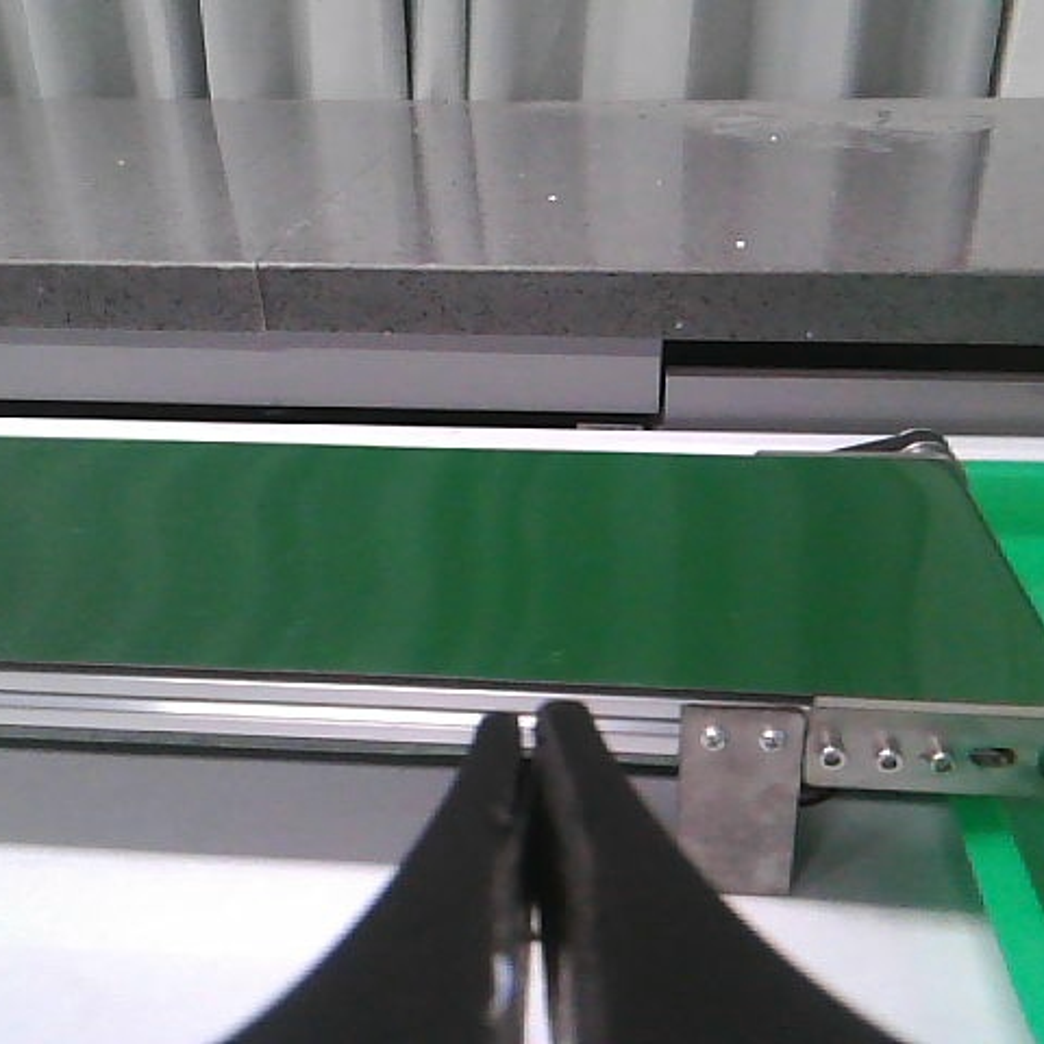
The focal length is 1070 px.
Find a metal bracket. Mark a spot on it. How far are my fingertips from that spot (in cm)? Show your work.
Where the fingertips would meet: at (551, 790), depth ≈ 11.7 cm
Metal bracket: at (740, 751), depth ≈ 29.7 cm
Ahead = object depth − fingertip depth = 29.7 − 11.7 = 18.0 cm
Right of the fingertips ≈ 5.7 cm
Down from the fingertips ≈ 3.9 cm
Straight-line distance = √(ahead² + right² + down²) = √(18.0² + 5.7² + 3.9²) = 19.3 cm
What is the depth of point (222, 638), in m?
0.320
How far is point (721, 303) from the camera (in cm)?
56.4
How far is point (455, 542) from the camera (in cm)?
36.7
